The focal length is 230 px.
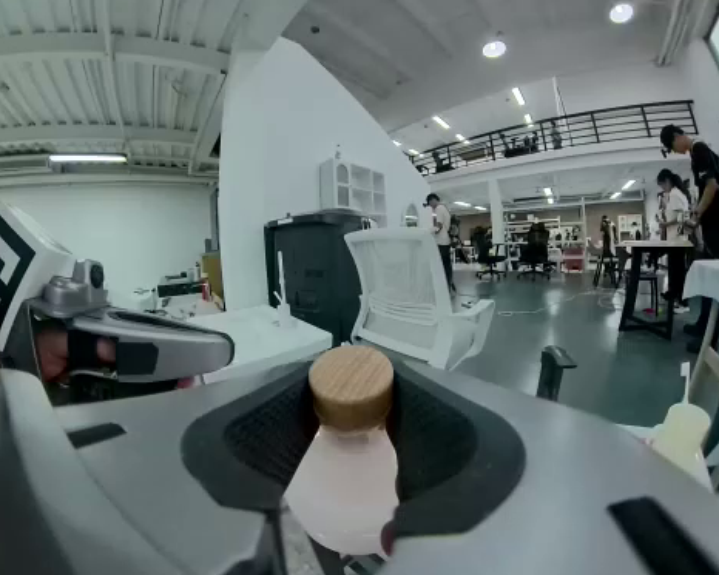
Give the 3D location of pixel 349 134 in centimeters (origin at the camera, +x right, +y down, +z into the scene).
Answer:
(-13.8, -213.1, 284.5)

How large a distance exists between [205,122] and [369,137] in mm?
2320

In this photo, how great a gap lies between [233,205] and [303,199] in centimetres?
125.4

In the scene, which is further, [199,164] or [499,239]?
[499,239]

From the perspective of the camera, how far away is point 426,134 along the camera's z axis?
5908mm

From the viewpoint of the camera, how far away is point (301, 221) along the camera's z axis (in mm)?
1229

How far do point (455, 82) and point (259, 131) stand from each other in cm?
573.9

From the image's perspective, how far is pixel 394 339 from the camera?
0.939 metres

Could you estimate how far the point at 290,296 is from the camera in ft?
4.613

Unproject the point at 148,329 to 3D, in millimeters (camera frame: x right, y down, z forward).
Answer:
(-131, 31, 118)

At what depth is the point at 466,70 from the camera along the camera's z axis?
12.714 ft

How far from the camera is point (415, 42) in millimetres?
3456

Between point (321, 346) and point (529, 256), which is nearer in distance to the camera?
point (321, 346)

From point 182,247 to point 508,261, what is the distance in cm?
687.3

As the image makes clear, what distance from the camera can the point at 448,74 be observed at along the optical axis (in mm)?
4152

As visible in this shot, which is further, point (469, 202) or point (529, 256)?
point (469, 202)

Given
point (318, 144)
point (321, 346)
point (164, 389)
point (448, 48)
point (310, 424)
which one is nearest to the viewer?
point (310, 424)

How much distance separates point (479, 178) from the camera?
4977 millimetres

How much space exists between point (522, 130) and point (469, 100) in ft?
5.190

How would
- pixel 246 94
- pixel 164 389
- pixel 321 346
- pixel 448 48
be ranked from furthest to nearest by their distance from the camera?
pixel 448 48 → pixel 246 94 → pixel 321 346 → pixel 164 389

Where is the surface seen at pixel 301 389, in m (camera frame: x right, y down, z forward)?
(-0.022, 0.040, 0.088)

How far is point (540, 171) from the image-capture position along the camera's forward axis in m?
4.066

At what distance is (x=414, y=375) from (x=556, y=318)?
297.2cm
